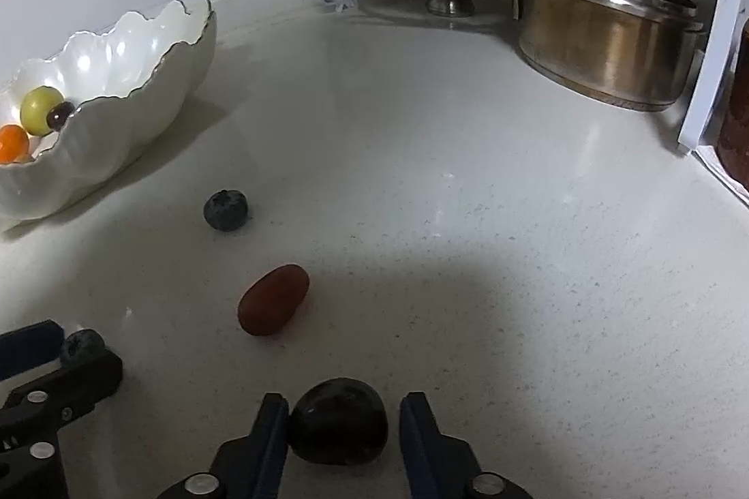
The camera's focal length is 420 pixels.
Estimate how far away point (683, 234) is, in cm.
16.9
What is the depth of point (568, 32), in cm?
22.7
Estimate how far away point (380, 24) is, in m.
0.368
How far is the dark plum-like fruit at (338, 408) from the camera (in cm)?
12.4
